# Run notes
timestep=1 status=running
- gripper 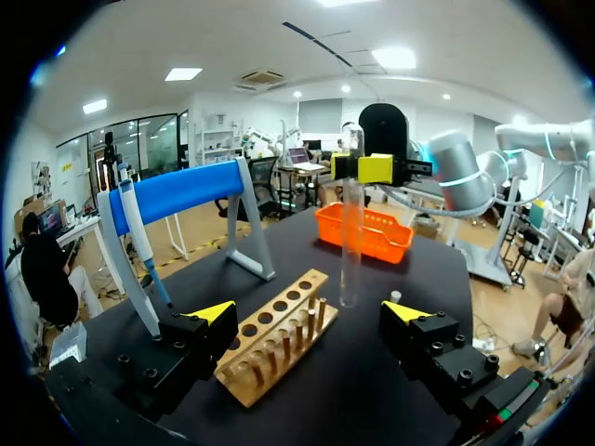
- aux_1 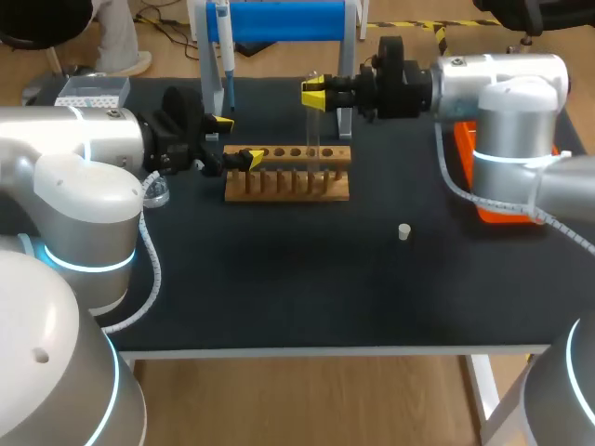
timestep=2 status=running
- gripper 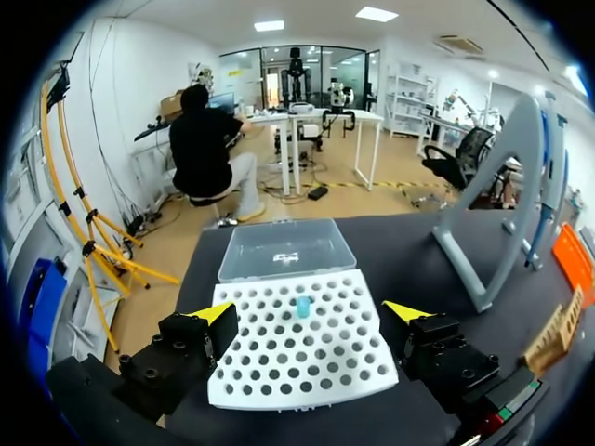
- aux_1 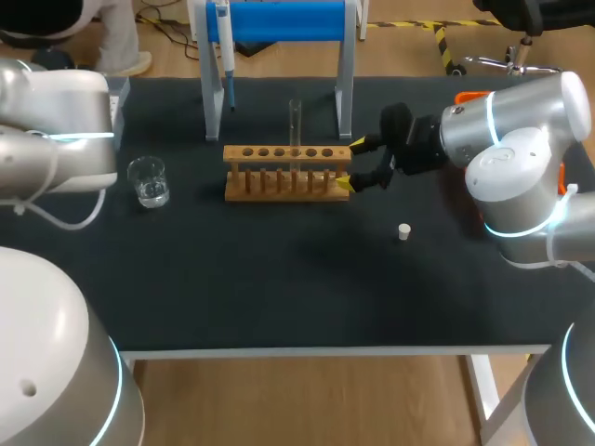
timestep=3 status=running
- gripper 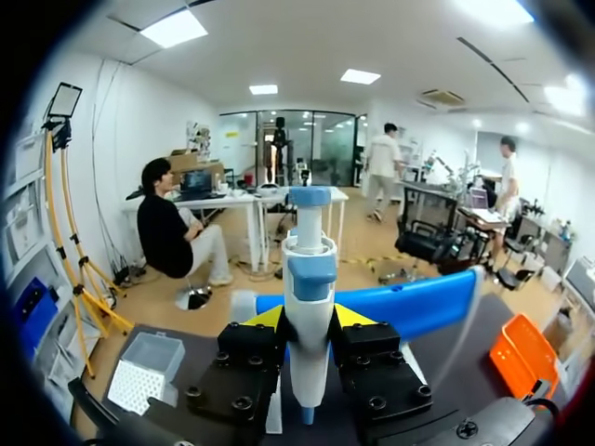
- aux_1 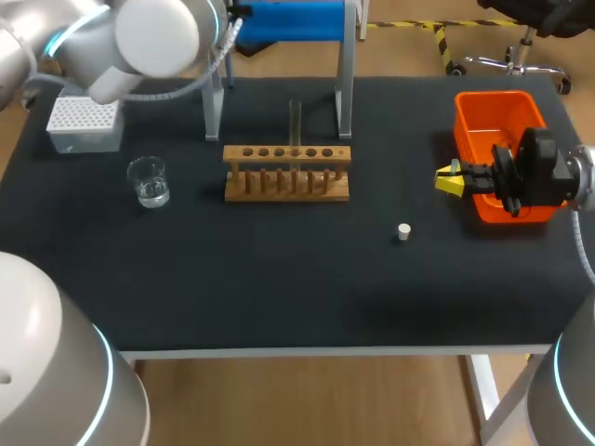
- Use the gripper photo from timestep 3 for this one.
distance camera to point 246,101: 4.25 m.
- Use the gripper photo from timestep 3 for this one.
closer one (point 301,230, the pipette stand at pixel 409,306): Point 301,230.
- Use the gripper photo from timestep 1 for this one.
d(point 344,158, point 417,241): 0.61 m.
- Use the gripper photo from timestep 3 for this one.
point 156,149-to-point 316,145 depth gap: 3.01 m.
